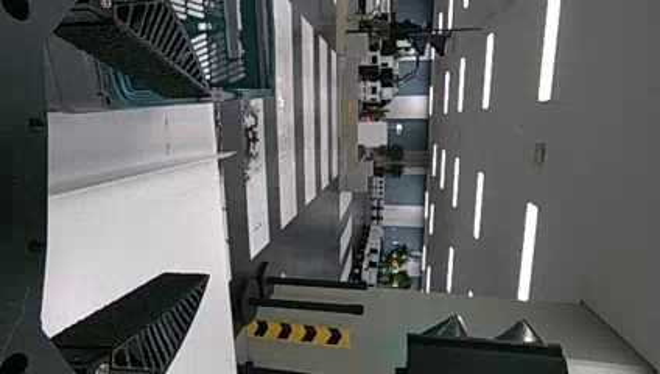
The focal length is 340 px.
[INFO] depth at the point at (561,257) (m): 3.20
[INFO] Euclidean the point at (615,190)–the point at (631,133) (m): 0.43
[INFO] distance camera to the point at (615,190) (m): 2.47
